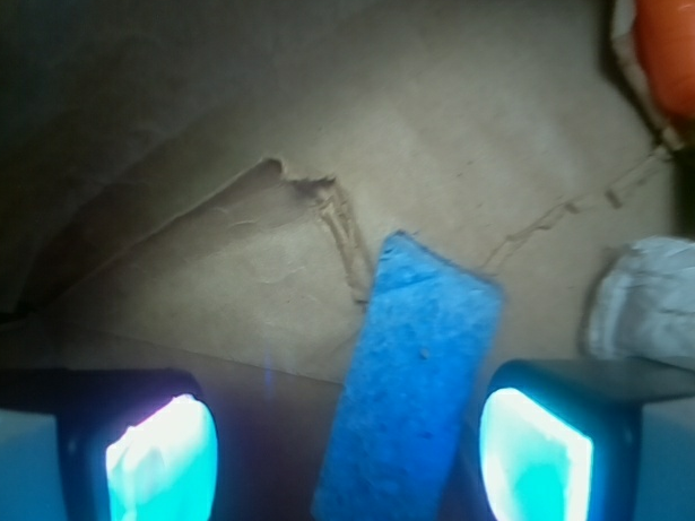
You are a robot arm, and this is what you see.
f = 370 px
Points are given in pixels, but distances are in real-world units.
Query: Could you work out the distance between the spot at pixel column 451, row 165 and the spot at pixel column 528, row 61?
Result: Around 4.1 cm
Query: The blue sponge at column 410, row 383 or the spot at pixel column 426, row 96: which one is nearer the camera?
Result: The blue sponge at column 410, row 383
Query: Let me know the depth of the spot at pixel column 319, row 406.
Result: Around 9.8 cm
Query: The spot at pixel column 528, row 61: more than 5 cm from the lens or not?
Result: Yep
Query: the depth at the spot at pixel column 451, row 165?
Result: Around 10.6 cm
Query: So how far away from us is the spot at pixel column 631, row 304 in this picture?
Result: Around 8.6 cm
